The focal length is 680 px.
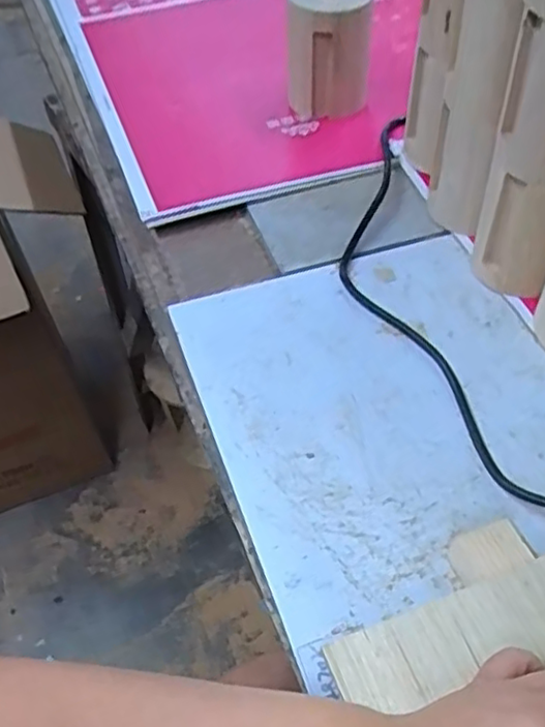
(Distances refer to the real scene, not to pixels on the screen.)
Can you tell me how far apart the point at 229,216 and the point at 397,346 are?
0.718 ft

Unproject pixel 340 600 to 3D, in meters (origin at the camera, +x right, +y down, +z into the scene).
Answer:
(0.040, 0.140, 0.387)

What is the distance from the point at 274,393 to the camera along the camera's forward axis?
49.9cm

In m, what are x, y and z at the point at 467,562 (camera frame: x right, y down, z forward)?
(0.110, 0.113, 0.372)

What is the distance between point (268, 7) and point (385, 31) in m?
0.165

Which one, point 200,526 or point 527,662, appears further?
point 200,526

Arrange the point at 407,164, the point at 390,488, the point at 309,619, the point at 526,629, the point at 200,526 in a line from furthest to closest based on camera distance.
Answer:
the point at 200,526
the point at 407,164
the point at 390,488
the point at 309,619
the point at 526,629

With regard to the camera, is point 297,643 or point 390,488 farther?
point 390,488

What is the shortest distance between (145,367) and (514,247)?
0.757 metres

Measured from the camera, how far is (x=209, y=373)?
0.510 m

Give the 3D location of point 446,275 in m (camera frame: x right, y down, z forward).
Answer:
(0.144, -0.069, 0.578)

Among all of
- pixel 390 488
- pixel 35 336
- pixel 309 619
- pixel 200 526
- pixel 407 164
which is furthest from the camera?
pixel 200 526

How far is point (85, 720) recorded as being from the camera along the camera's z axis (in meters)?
0.247

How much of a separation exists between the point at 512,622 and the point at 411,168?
0.466 metres

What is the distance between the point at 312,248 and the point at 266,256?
0.040 meters

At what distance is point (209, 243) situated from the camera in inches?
24.79

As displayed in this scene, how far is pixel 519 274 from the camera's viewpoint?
53.3 centimetres

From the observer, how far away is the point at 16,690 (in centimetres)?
25.0

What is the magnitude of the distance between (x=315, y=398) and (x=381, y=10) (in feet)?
2.037

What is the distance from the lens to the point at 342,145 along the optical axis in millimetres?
718

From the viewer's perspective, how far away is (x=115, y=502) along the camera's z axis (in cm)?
126.0

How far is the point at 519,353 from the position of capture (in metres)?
0.515

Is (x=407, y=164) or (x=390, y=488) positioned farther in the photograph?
(x=407, y=164)
